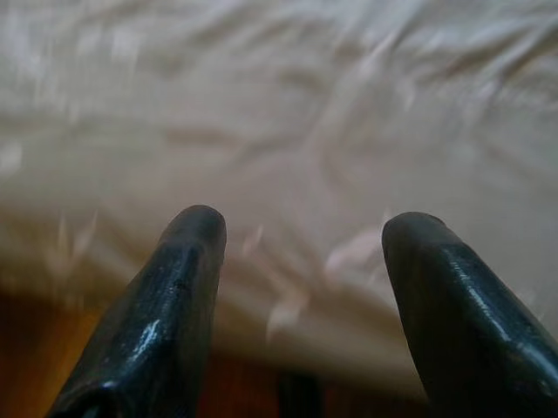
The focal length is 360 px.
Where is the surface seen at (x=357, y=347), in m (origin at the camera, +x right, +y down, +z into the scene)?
(0.060, 0.115, 0.280)

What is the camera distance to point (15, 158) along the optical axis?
306mm

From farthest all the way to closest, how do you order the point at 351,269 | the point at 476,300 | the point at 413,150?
the point at 413,150 > the point at 351,269 > the point at 476,300

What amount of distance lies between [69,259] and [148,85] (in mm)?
177

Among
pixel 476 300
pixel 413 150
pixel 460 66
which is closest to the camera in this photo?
pixel 476 300

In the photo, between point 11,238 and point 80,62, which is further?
point 80,62

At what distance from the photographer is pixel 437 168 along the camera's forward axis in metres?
0.311

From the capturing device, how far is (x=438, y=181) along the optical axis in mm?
306

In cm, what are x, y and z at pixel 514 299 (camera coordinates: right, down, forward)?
(4.2, 1.7, 6.3)

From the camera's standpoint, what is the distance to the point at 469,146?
0.320m

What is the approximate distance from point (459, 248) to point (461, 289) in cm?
1.2

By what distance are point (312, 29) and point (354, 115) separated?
0.368 feet

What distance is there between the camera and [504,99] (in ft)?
1.116

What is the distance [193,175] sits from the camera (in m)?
0.304

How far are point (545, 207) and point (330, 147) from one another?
0.191 m

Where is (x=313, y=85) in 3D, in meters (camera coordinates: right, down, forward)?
(0.029, -0.117, 0.341)

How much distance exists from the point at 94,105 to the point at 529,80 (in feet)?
1.404

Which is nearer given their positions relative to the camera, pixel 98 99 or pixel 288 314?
pixel 288 314

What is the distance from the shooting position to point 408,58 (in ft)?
1.163

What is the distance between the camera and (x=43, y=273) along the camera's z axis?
1.025 ft

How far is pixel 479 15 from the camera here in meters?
0.382

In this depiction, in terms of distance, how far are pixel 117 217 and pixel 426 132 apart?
0.286 meters
